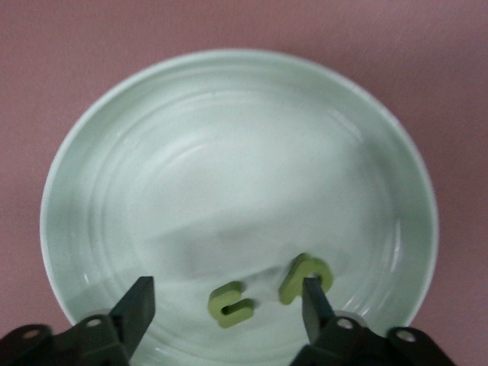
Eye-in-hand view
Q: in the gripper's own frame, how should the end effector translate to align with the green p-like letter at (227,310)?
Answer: Left 0.1 cm / down 1.5 cm
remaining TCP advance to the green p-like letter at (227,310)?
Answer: 1.4 cm
